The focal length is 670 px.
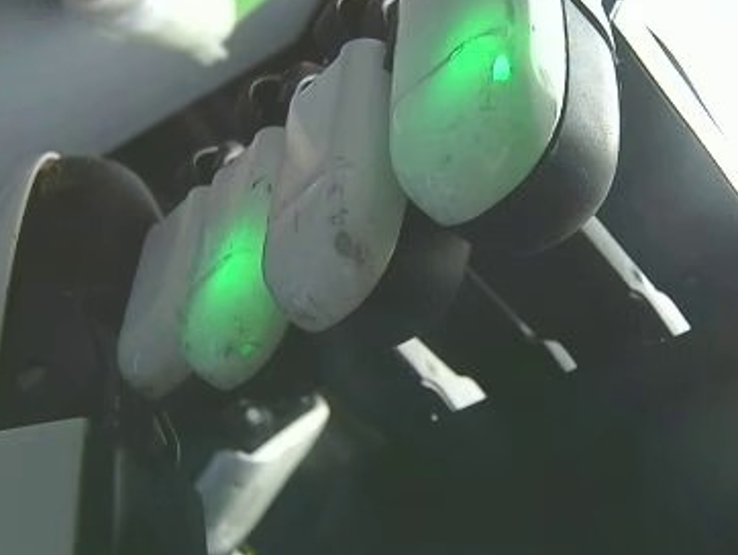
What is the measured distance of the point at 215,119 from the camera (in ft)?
2.71

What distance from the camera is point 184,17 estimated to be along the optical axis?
0.34 metres

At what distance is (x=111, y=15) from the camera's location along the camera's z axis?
1.030 feet

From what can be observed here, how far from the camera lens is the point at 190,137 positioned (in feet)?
2.68
